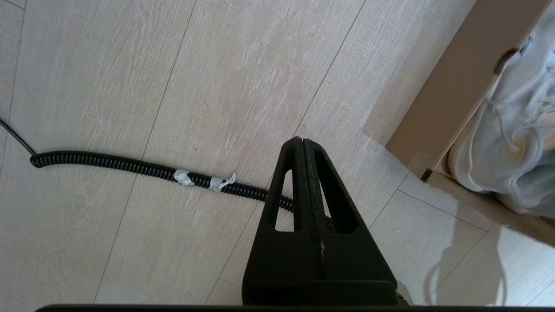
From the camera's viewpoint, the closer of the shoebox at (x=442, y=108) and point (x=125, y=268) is the shoebox at (x=442, y=108).
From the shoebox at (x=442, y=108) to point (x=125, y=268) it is 57.3 centimeters.
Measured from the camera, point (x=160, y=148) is 42.5 centimeters away.
